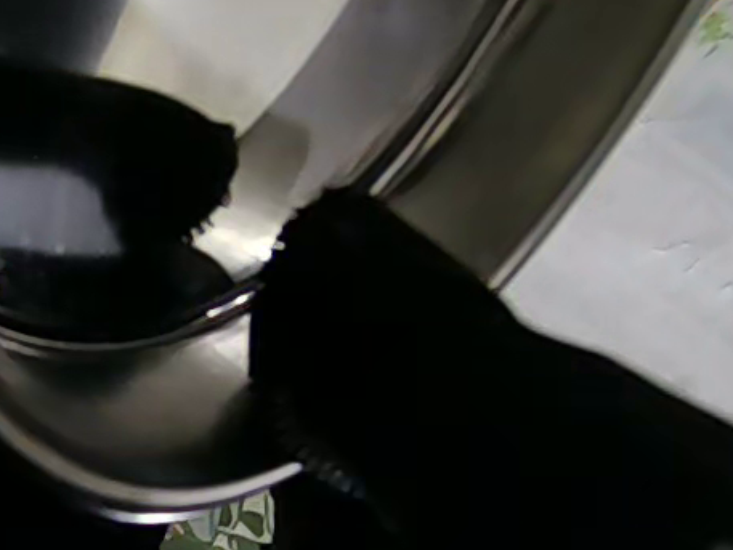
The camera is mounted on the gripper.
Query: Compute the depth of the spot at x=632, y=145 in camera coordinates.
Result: ~25.5 in
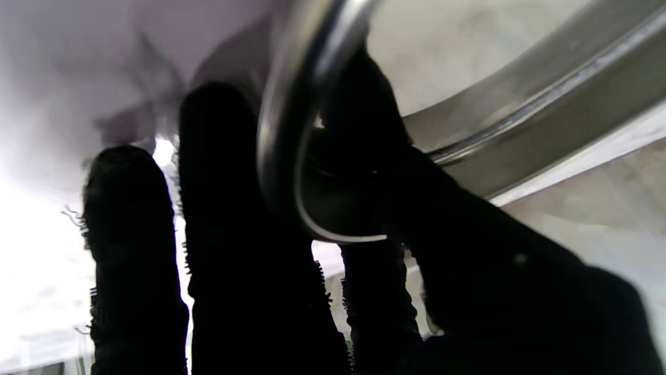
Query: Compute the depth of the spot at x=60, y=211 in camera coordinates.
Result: ~3.5 in
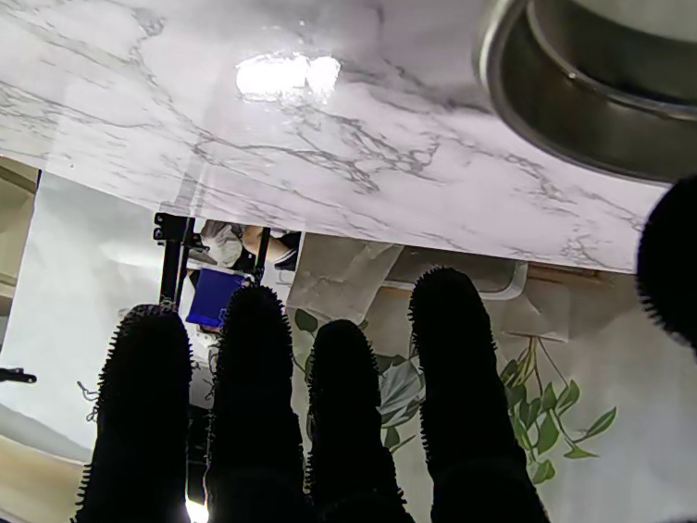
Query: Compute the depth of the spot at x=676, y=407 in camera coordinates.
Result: ~20.2 in
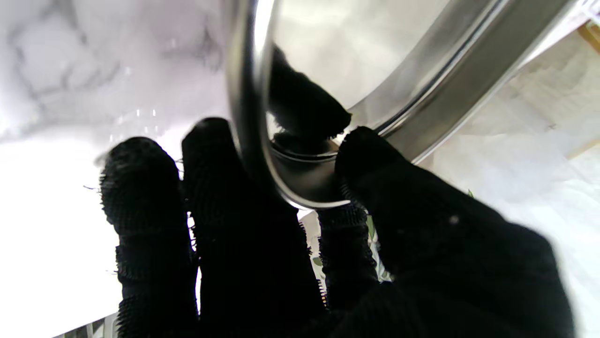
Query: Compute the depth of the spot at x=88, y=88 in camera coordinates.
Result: ~3.0 in
